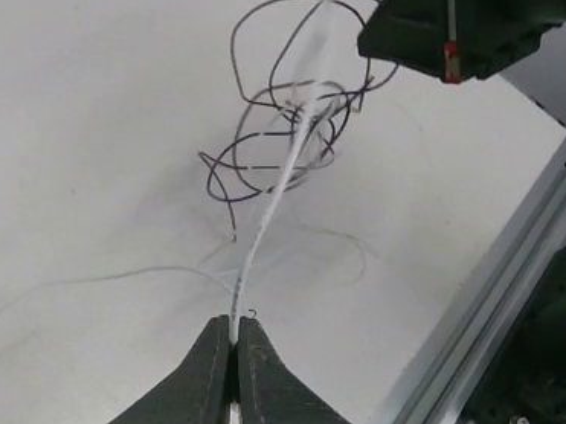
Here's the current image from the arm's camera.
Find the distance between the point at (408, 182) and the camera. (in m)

0.530 m

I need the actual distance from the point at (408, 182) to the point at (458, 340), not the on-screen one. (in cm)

14.3 cm

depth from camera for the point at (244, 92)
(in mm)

520 mm

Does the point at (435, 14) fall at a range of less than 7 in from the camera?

No

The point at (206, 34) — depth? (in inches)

21.4 in

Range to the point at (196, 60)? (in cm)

52.3 cm

